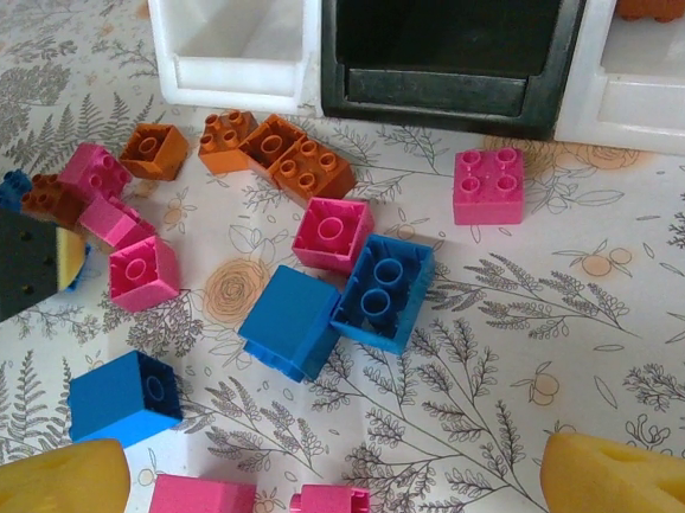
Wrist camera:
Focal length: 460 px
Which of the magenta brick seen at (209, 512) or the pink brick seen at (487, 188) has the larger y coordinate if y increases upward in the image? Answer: the pink brick
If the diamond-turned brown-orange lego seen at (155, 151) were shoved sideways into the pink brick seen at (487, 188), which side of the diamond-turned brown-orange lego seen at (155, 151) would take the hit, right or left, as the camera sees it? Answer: right
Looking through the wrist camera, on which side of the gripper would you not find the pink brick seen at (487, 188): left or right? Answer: left
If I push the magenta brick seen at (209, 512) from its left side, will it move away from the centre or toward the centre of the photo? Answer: toward the centre
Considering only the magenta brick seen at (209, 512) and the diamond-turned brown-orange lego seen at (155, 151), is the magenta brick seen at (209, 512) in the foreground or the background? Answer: the foreground
